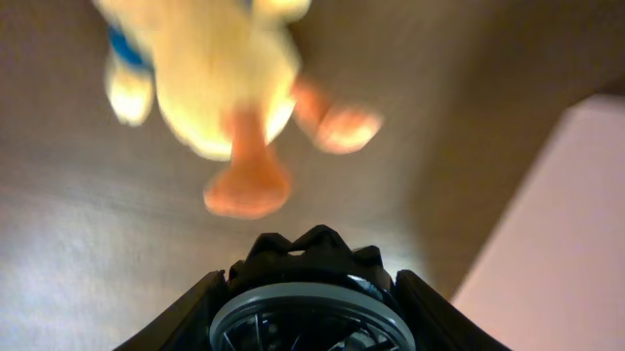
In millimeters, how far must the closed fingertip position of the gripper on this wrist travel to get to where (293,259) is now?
24

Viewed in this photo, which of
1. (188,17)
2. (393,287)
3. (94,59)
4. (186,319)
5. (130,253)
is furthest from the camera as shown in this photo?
(130,253)

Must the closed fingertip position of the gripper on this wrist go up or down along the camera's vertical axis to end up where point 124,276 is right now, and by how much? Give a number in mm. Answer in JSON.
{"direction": "down", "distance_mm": 41}

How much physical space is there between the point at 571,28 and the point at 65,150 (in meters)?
0.33

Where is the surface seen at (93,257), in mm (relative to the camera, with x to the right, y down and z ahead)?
(-161, 60, 229)

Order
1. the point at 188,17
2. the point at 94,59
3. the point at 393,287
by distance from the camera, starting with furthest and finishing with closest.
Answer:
1. the point at 94,59
2. the point at 188,17
3. the point at 393,287

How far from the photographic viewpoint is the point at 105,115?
19.9 cm

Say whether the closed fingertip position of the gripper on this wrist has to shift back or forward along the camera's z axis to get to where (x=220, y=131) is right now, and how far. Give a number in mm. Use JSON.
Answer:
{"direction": "forward", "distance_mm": 53}

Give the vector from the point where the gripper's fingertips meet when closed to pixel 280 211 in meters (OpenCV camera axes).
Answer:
(-0.023, -0.009, 0.130)

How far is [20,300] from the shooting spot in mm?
237

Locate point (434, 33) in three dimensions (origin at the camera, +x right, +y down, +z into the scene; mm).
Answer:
(74, -88, 193)

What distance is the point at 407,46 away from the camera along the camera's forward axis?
0.640 feet

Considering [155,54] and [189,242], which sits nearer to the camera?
[155,54]

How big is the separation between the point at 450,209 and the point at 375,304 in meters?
0.18

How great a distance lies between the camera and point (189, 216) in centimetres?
22.3

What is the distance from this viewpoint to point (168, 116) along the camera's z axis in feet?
0.50

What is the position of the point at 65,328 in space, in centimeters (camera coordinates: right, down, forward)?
(-19.4, 11.9, 24.6)

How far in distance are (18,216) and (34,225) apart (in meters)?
0.01

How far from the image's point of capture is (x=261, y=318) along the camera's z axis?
0.07 meters

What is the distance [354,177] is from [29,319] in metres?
0.27

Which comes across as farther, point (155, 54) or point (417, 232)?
point (417, 232)

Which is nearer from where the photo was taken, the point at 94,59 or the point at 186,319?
the point at 186,319

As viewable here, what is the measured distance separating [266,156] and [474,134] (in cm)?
14.8

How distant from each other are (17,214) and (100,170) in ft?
0.23

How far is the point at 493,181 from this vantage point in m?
0.23

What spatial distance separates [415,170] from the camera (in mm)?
220

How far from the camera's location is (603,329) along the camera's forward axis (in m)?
0.15
